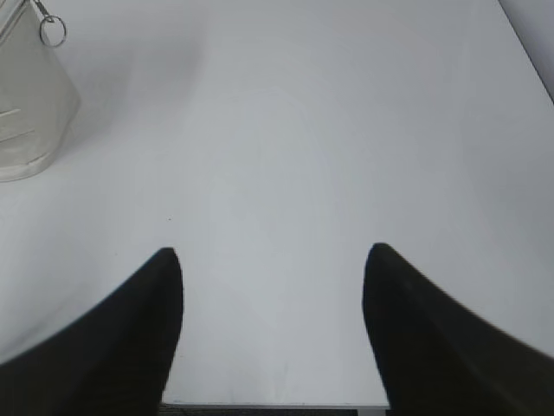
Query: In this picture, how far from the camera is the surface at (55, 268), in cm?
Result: 38.9 centimetres
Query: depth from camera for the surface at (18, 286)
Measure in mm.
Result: 379 millimetres
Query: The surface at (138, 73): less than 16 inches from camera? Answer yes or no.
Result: no
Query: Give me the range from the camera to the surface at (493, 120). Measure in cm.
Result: 48.4 centimetres
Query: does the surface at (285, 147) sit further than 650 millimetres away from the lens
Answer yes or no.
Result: no
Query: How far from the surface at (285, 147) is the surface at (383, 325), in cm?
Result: 37.2 centimetres
